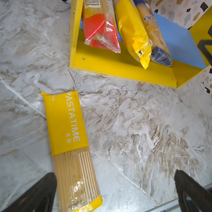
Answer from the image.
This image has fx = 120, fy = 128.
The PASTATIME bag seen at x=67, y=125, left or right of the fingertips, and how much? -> left 4.6 inches
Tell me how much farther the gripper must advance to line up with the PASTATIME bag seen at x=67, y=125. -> 7.2 inches
